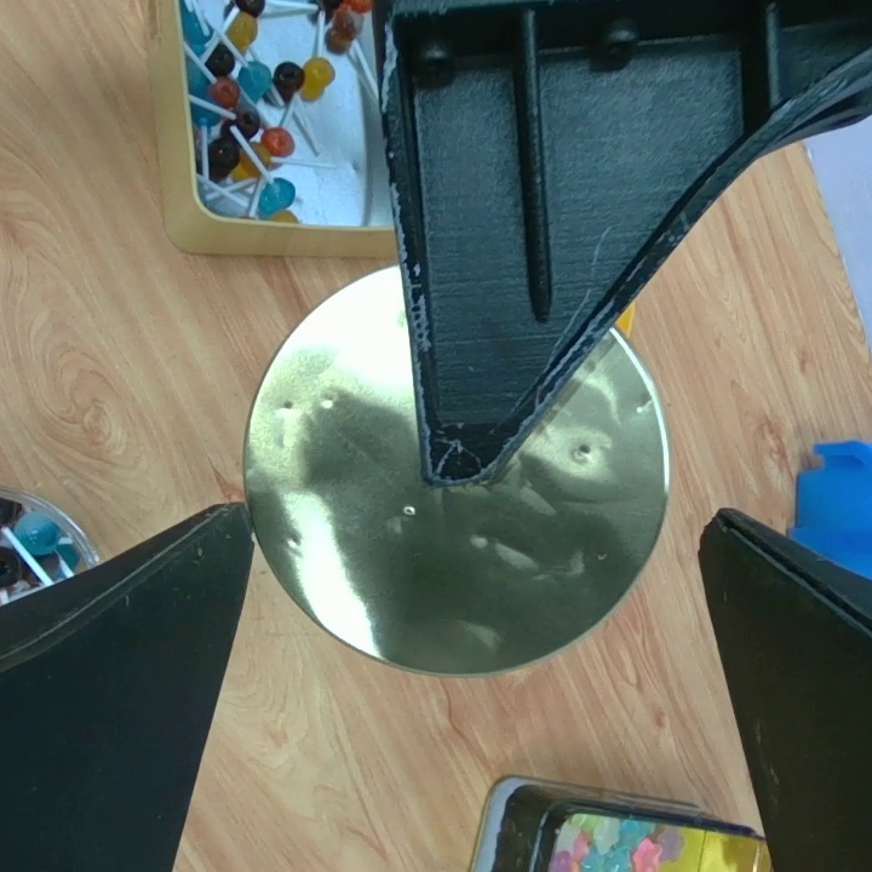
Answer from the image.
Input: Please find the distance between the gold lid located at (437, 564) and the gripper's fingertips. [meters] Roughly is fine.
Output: 0.01m
